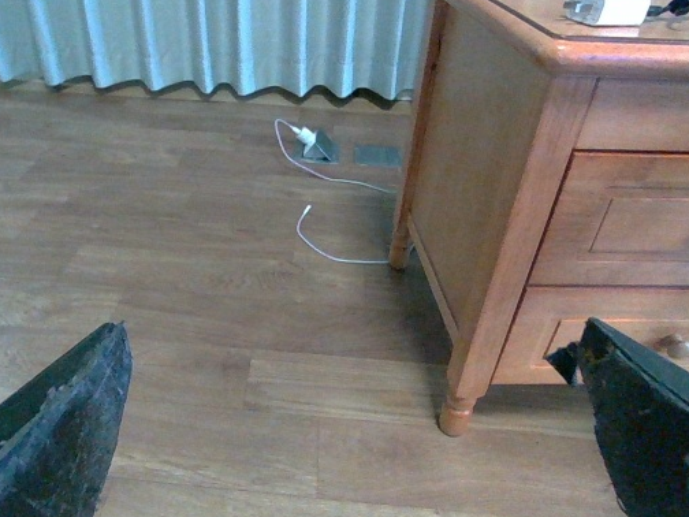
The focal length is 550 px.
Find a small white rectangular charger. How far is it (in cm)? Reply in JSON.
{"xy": [607, 4], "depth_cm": 42.2}
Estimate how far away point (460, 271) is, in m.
0.669
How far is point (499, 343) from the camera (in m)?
0.604
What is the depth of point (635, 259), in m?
0.535
